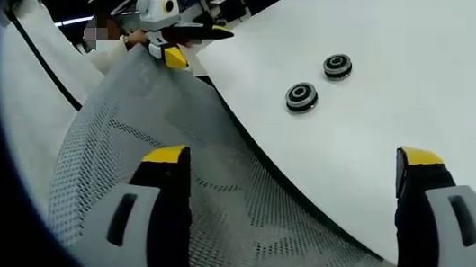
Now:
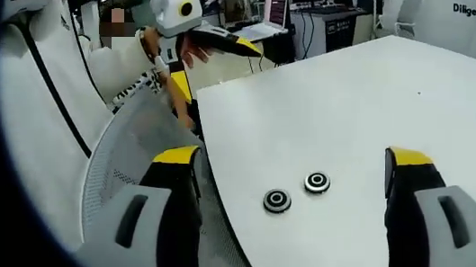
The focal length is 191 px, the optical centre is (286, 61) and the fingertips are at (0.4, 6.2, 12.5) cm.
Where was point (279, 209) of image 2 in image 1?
[304, 104]
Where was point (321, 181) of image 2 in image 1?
[341, 61]
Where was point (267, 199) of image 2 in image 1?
[289, 96]
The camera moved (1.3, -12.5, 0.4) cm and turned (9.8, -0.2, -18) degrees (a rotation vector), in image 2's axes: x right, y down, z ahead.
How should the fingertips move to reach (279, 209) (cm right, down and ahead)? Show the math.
In image 1: (304, 104)
Lens distortion: too large to triangulate
Estimated depth ≈ 22.5 cm
Right of the camera ≈ -1.1 cm
Down from the camera ≈ 22.5 cm
From the fingertips = (right, down, depth) - fingertips = (-1.1, 22.5, 22.5) - (0.4, 6.2, 12.5) = (-1.5, 16.3, 10.0) cm
Between the fingers? no
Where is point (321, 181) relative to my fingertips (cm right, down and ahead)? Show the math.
In image 1: (341, 61)
Lens distortion: too large to triangulate
Estimated depth ≈ 26.5 cm
Right of the camera ≈ 5.7 cm
Down from the camera ≈ 19.6 cm
From the fingertips = (right, down, depth) - fingertips = (5.7, 19.6, 26.5) - (0.4, 6.2, 12.5) = (5.3, 13.4, 14.0) cm
Between the fingers? no
